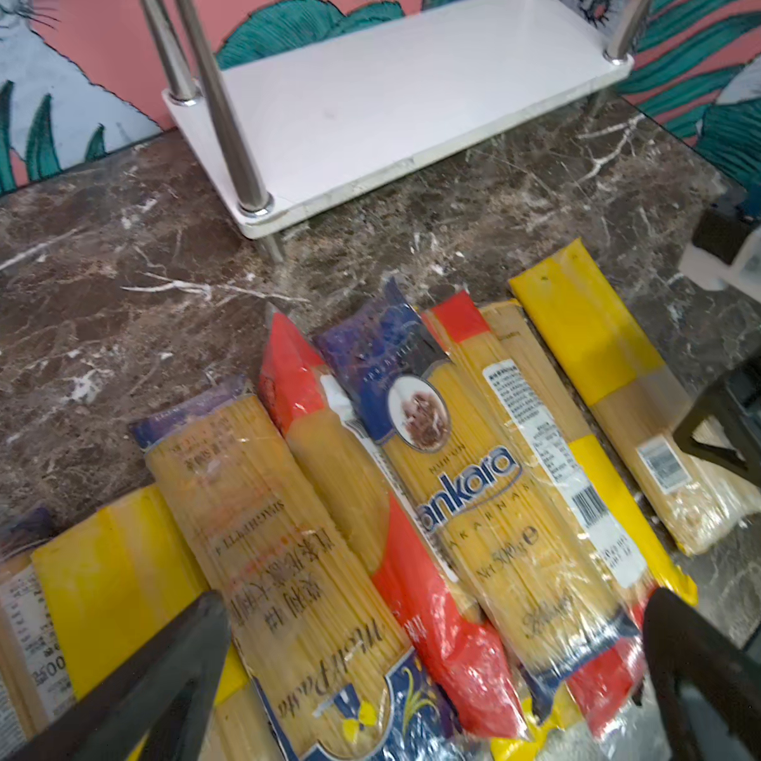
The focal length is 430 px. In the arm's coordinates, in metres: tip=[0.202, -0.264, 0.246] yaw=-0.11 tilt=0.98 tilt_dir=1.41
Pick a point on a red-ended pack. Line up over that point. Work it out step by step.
Red-ended pack: at (459, 645)
Going straight down, the gripper lands at: (400, 621)
Gap right in the image ≈ 0.034 m
Gap up in the image ≈ -0.011 m
Image right, in the arm's axes = (cos(yaw), sin(yaw)) = (cos(-0.11), sin(-0.11)) = (0.994, -0.110)
Image up, in the arm's axes = (-sin(yaw), cos(yaw)) = (0.110, 0.994)
Move = gap right * image right + gap up * image up = 0.034 * (0.994, -0.110) + (-0.011) * (0.110, 0.994) = (0.033, -0.015) m
Goal = tip + move = (0.202, -0.264) + (0.033, -0.015) = (0.235, -0.279) m
Distance to move = sqrt(0.033^2 + (-0.015)^2) = 0.036 m
Lined up before moving (within 0.02 m)? 0.036 >= 0.02, so no
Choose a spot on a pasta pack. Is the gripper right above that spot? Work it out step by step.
Pasta pack: at (484, 508)
Going straight down, the gripper lands at: (400, 621)
Gap right in the image ≈ 0.051 m
Gap up in the image ≈ 0.058 m
Image right, in the arm's axes = (cos(yaw), sin(yaw)) = (cos(-0.11), sin(-0.11)) = (0.994, -0.110)
Image up, in the arm's axes = (-sin(yaw), cos(yaw)) = (0.110, 0.994)
Move = gap right * image right + gap up * image up = 0.051 * (0.994, -0.110) + 0.058 * (0.110, 0.994) = (0.057, 0.052) m
Goal = tip + move = (0.202, -0.264) + (0.057, 0.052) = (0.259, -0.212) m
Distance to move = sqrt(0.057^2 + 0.052^2) = 0.077 m
Lined up (within 0.02 m)? 0.077 >= 0.02, so no
